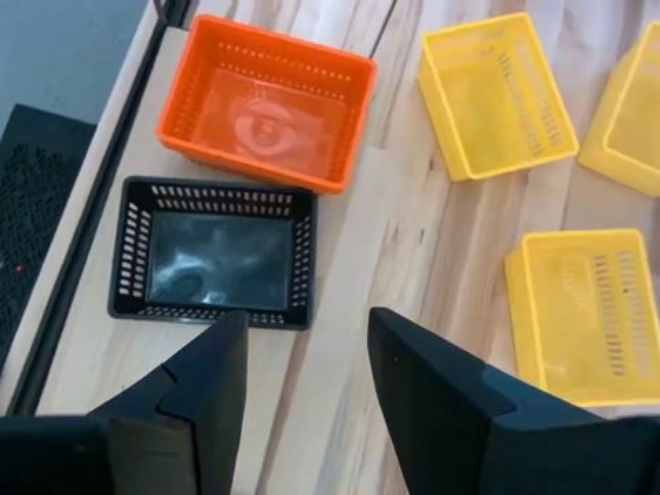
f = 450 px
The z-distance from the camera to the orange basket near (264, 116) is 424 mm.
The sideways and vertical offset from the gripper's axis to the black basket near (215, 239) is 58 mm left and 74 mm down.
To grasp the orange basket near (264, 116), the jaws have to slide left.
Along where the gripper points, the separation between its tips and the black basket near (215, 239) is 291 mm.
